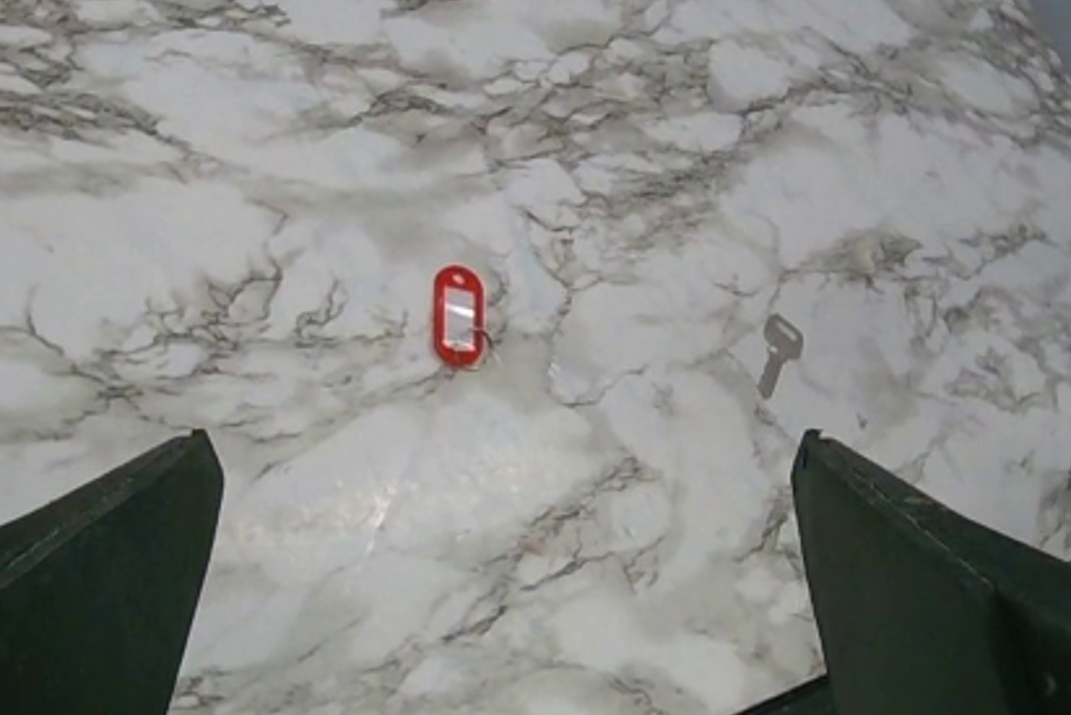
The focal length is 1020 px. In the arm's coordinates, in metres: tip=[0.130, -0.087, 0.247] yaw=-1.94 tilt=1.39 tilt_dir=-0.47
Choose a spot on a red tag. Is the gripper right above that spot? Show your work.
Red tag: at (456, 315)
Going straight down, the gripper lands at: (187, 692)
Error right in the image ~ 0.088 m
Error up in the image ~ 0.164 m
Image right, in the arm's axes = (cos(yaw), sin(yaw)) = (cos(-1.94), sin(-1.94)) = (-0.361, -0.933)
Image up, in the arm's axes = (-sin(yaw), cos(yaw)) = (0.933, -0.361)
Move = error right * image right + error up * image up = 0.088 * (-0.361, -0.933) + 0.164 * (0.933, -0.361) = (0.121, -0.141) m
Target = tip + move = (0.130, -0.087) + (0.121, -0.141) = (0.251, -0.228) m
Distance to move = sqrt(0.121**2 + (-0.141)**2) = 0.186 m
Lined up (within 0.02 m)? 0.186 >= 0.02, so no
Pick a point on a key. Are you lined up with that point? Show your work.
Key: at (786, 341)
Going straight down, the gripper lands at: (187, 692)
Error right in the image ~ 0.279 m
Error up in the image ~ 0.199 m
Image right, in the arm's axes = (cos(yaw), sin(yaw)) = (cos(-1.94), sin(-1.94)) = (-0.361, -0.933)
Image up, in the arm's axes = (-sin(yaw), cos(yaw)) = (0.933, -0.361)
Move = error right * image right + error up * image up = 0.279 * (-0.361, -0.933) + 0.199 * (0.933, -0.361) = (0.085, -0.332) m
Target = tip + move = (0.130, -0.087) + (0.085, -0.332) = (0.215, -0.419) m
Distance to move = sqrt(0.085**2 + (-0.332)**2) = 0.343 m
Lined up (within 0.02 m)? 0.343 >= 0.02, so no
